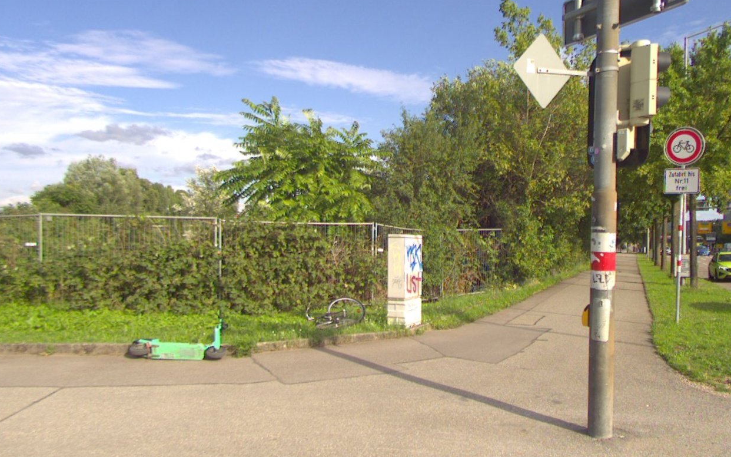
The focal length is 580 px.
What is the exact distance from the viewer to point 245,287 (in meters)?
12.5

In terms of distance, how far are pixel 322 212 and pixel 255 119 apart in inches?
119

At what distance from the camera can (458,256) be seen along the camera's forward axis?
16.9 meters

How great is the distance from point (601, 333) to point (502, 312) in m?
2.93

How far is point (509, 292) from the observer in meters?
15.2

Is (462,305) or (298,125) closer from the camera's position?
(462,305)

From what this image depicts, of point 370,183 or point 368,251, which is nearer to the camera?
point 368,251

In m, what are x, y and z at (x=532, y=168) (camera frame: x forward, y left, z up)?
(17.40, -5.06, 1.76)

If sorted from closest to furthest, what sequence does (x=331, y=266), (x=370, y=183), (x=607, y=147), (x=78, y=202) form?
(x=331, y=266) → (x=370, y=183) → (x=607, y=147) → (x=78, y=202)

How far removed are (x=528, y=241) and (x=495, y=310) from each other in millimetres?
5671

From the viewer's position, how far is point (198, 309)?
11.5m

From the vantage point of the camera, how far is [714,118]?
17.0 meters

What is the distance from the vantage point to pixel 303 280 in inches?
500

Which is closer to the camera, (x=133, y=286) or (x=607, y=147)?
(x=133, y=286)

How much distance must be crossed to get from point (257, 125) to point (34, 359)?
27.0 feet

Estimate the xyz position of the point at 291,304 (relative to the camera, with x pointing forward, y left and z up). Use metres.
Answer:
(12.15, 1.52, -1.50)

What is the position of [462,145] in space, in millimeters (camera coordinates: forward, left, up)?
(15315, -2574, 2095)

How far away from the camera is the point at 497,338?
28.6 ft

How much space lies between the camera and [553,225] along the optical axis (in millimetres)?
25892

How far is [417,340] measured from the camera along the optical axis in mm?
8491

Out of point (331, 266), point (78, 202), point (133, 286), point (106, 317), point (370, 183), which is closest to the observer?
point (106, 317)

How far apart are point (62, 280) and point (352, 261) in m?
5.92

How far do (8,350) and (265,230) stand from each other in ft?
18.8
